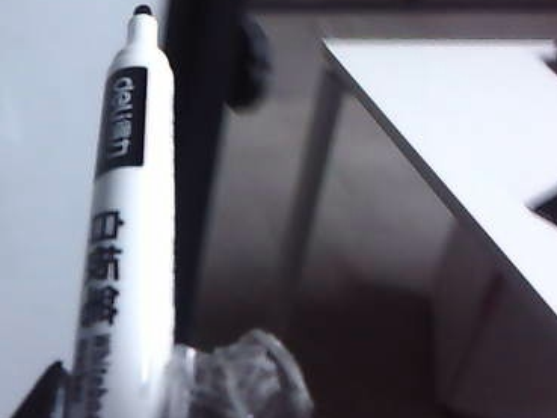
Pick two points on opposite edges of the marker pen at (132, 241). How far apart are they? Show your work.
Physical span ≈ 1.4 cm
Opposite edges: (88, 236), (173, 247)
Apparent span = √((173 − 88)² + (247 − 236)²) = 86 px
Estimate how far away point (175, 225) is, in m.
0.380
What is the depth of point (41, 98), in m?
0.332
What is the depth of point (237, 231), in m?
1.915
